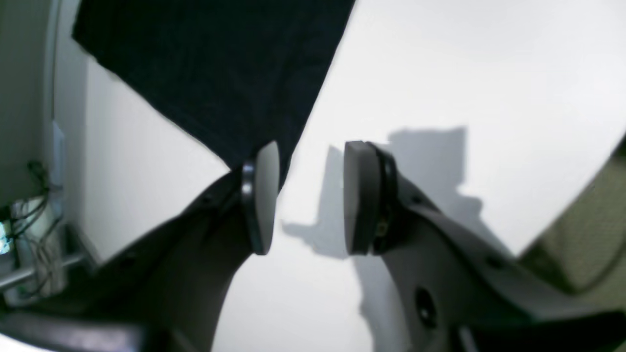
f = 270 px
The camera depth at the spot at pixel (481, 119) is 0.150 metres.
